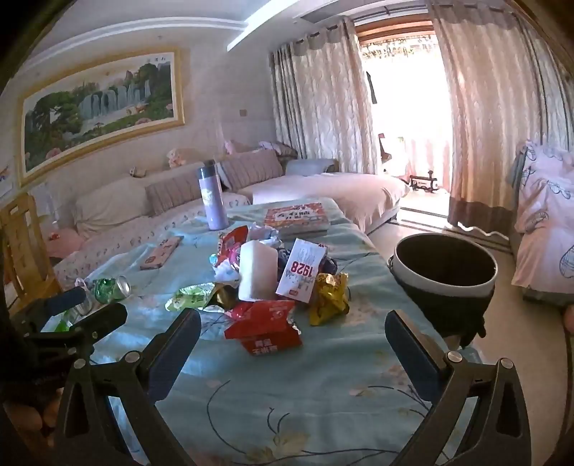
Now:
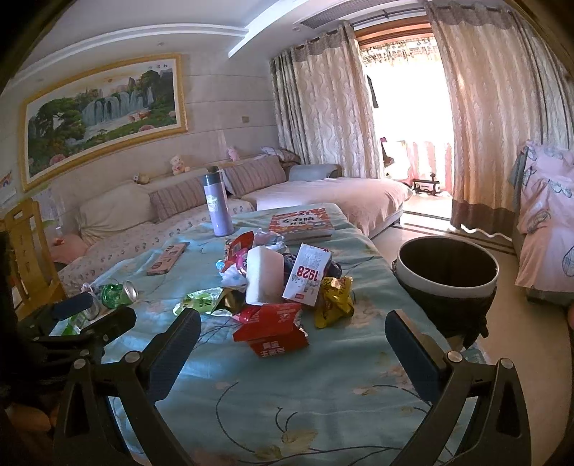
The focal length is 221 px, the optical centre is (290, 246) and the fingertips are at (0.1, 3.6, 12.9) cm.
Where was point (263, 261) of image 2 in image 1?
[257, 256]
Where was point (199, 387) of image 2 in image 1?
[190, 385]
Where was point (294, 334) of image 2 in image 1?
[287, 332]
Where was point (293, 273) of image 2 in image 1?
[287, 268]
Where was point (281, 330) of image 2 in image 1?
[274, 328]
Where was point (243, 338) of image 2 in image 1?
[235, 335]
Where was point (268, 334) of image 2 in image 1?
[260, 332]
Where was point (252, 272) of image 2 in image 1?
[245, 267]
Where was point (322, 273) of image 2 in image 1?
[317, 269]
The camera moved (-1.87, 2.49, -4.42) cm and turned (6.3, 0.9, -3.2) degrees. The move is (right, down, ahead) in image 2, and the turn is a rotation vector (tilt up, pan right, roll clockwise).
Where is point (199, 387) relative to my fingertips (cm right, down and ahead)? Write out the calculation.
In image 1: (190, 385)
Lens distortion: too large to triangulate
Estimated depth ≈ 19.4 cm
Right of the camera ≈ -10.2 cm
Down from the camera ≈ 15.8 cm
From the fingertips = (right, down, depth) − fingertips = (-10.2, 15.8, 19.4) − (0.1, 3.6, 12.9) = (-10.3, 12.2, 6.5) cm
Between the fingers? no
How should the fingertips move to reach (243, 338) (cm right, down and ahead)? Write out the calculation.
In image 1: (235, 335)
Lens distortion: too large to triangulate
Estimated depth ≈ 22.2 cm
Right of the camera ≈ -5.2 cm
Down from the camera ≈ 10.1 cm
From the fingertips = (right, down, depth) − fingertips = (-5.2, 10.1, 22.2) − (0.1, 3.6, 12.9) = (-5.3, 6.5, 9.3) cm
Between the fingers? no
